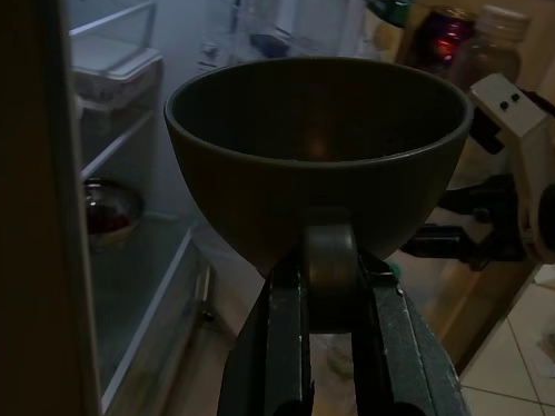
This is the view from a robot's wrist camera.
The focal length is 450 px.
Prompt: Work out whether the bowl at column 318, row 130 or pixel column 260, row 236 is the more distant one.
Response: the bowl at column 318, row 130

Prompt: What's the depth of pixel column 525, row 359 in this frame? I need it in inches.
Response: 41.9 in

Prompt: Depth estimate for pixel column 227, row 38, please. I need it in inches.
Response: 26.4 in

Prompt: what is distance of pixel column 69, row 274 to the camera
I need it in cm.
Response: 29.6 cm

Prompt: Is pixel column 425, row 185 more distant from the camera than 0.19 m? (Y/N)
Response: N

